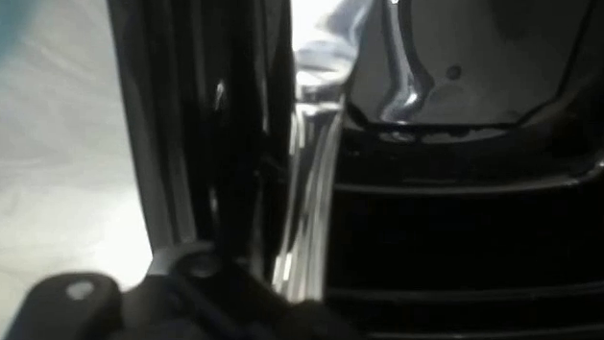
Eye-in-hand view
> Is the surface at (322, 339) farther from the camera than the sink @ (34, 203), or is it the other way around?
the sink @ (34, 203)
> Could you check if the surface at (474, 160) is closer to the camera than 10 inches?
yes
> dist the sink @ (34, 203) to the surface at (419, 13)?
5.1 inches
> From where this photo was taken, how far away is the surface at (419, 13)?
7.2 inches
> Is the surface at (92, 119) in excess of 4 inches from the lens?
yes
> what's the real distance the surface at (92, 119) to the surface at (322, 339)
5.2 inches
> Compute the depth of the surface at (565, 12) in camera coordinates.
7.2 inches
